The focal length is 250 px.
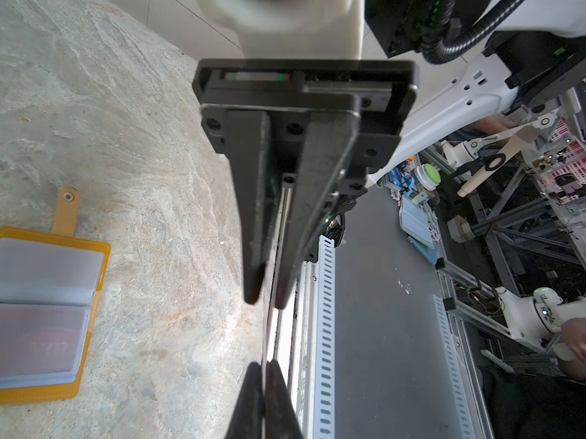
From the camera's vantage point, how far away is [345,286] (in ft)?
1.679

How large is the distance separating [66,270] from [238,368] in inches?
9.48

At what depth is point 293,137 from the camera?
115 mm

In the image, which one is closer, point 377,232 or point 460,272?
point 377,232

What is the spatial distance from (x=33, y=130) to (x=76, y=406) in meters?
0.329

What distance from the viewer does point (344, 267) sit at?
0.534 meters

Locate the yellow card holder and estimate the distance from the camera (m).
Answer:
(91, 273), 0.258 m

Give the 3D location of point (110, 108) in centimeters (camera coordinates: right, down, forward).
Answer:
(-30.0, -17.0, 37.7)

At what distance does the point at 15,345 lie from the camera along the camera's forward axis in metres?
0.195

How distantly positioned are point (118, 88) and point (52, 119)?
0.406 feet

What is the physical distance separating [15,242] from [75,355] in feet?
0.443

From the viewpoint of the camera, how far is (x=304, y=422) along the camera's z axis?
13.37 inches

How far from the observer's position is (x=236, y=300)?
362 mm

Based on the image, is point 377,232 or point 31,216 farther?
point 377,232

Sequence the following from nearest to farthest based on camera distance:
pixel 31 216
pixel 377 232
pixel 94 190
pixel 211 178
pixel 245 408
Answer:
pixel 245 408 → pixel 31 216 → pixel 94 190 → pixel 211 178 → pixel 377 232

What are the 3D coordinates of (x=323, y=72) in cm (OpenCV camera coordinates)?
(1.2, -5.9, 11.1)

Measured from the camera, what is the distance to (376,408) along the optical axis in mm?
424

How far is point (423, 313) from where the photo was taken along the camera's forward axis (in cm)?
63.4
